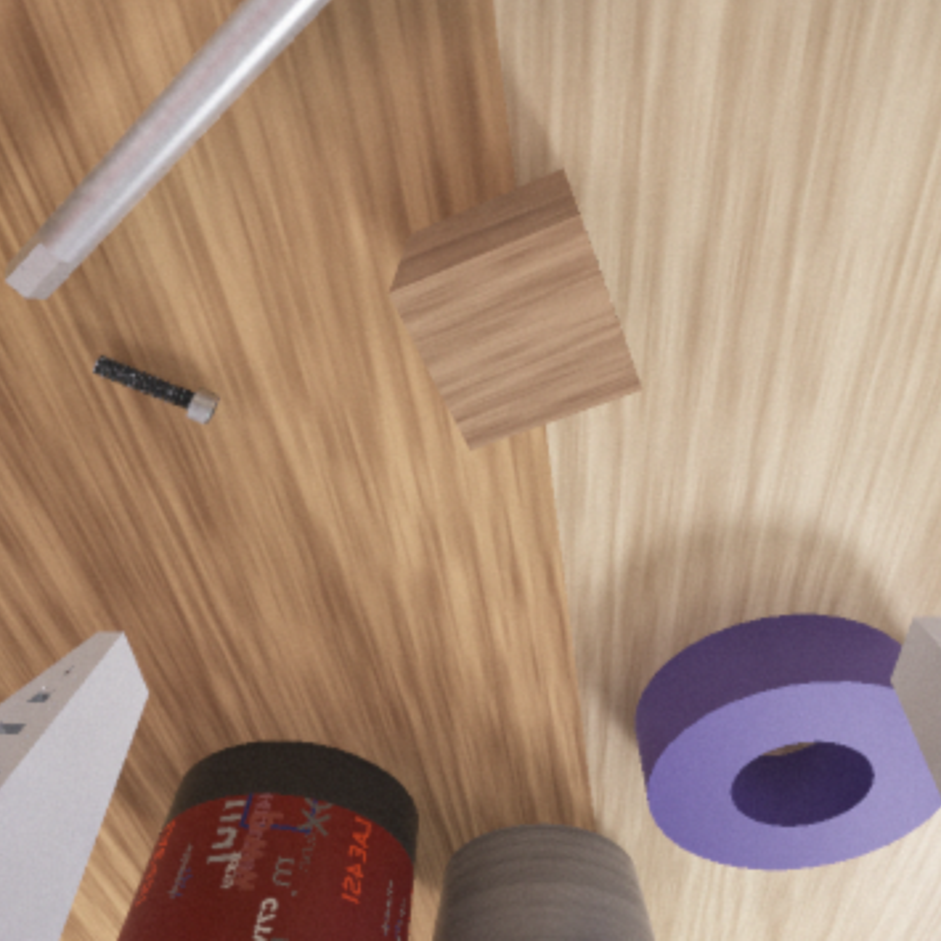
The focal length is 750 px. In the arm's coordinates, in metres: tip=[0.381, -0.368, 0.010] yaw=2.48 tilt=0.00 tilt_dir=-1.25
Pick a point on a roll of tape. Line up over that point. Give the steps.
Roll of tape: at (762, 709)
Going straight down, the gripper lands at: (510, 464)
Offset right in the picture ≈ 0.051 m
Offset up in the picture ≈ -0.051 m
Picture right, in the arm's axes = (cos(yaw), sin(yaw)) = (cos(2.48), sin(2.48)) = (-0.789, 0.614)
Picture up, in the arm's axes = (-sin(yaw), cos(yaw)) = (-0.614, -0.789)
Move = offset right × picture right + offset up × picture up = 0.051 × (-0.789, 0.614) + (-0.051) × (-0.614, -0.789) = (-0.009, 0.072) m
Goal = tip + move = (0.381, -0.368) + (-0.009, 0.072) = (0.372, -0.296) m
Length of the move = √((-0.009)² + 0.072²) = 0.073 m
Already lined up (within 0.02 m)? 0.073 ≥ 0.02, so no
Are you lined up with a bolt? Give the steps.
Bolt: at (160, 388)
Going straight down, the gripper lands at: (510, 464)
Offset right in the picture ≈ -0.064 m
Offset up in the picture ≈ 0.021 m
Picture right, in the arm's axes = (cos(yaw), sin(yaw)) = (cos(2.48), sin(2.48)) = (-0.789, 0.614)
Picture up, in the arm's axes = (-sin(yaw), cos(yaw)) = (-0.614, -0.789)
Move = offset right × picture right + offset up × picture up = -0.064 × (-0.789, 0.614) + 0.021 × (-0.614, -0.789) = (0.038, -0.056) m
Goal = tip + move = (0.381, -0.368) + (0.038, -0.056) = (0.419, -0.424) m
Length of the move = √(0.038² + (-0.056)²) = 0.068 m
Lined up (within 0.02 m)? 0.068 ≥ 0.02, so no
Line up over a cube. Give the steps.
Cube: at (512, 314)
Going straight down, the gripper lands at: (510, 464)
Offset right in the picture ≈ 0.000 m
Offset up in the picture ≈ 0.043 m
Picture right, in the arm's axes = (cos(yaw), sin(yaw)) = (cos(2.48), sin(2.48)) = (-0.789, 0.614)
Picture up, in the arm's axes = (-sin(yaw), cos(yaw)) = (-0.614, -0.789)
Move = offset right × picture right + offset up × picture up = 0.000 × (-0.789, 0.614) + 0.043 × (-0.614, -0.789) = (-0.026, -0.034) m
Goal = tip + move = (0.381, -0.368) + (-0.026, -0.034) = (0.355, -0.402) m
Length of the move = √((-0.026)² + (-0.034)²) = 0.043 m
Already lined up (within 0.02 m)? 0.043 ≥ 0.02, so no
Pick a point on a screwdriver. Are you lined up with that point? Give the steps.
Screwdriver: at (231, 70)
Going straight down, the gripper lands at: (510, 464)
Offset right in the picture ≈ -0.036 m
Offset up in the picture ≈ 0.074 m
Picture right, in the arm's axes = (cos(yaw), sin(yaw)) = (cos(2.48), sin(2.48)) = (-0.789, 0.614)
Picture up, in the arm's axes = (-sin(yaw), cos(yaw)) = (-0.614, -0.789)
Move = offset right × picture right + offset up × picture up = -0.036 × (-0.789, 0.614) + 0.074 × (-0.614, -0.789) = (-0.017, -0.080) m
Goal = tip + move = (0.381, -0.368) + (-0.017, -0.080) = (0.364, -0.448) m
Length of the move = √((-0.017)² + (-0.080)²) = 0.082 m
Lined up (within 0.02 m)? 0.082 ≥ 0.02, so no
